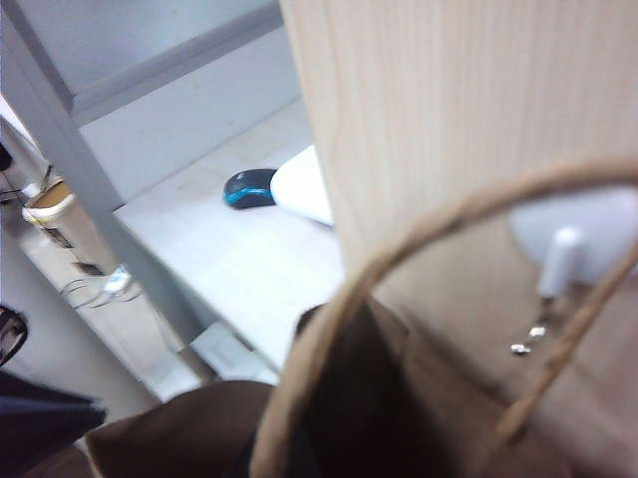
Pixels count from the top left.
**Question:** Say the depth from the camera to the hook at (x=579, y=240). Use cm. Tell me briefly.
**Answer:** The hook at (x=579, y=240) sits 10.1 centimetres from the camera.

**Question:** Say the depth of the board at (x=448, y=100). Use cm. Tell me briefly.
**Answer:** The board at (x=448, y=100) sits 10.8 centimetres from the camera.

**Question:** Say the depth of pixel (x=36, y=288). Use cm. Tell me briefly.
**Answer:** Pixel (x=36, y=288) sits 69.1 centimetres from the camera.

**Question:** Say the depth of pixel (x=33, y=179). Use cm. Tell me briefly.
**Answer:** Pixel (x=33, y=179) sits 195.6 centimetres from the camera.

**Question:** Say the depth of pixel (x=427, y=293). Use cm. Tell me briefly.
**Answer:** Pixel (x=427, y=293) sits 17.0 centimetres from the camera.

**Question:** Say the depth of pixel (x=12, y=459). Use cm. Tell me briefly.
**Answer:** Pixel (x=12, y=459) sits 22.1 centimetres from the camera.

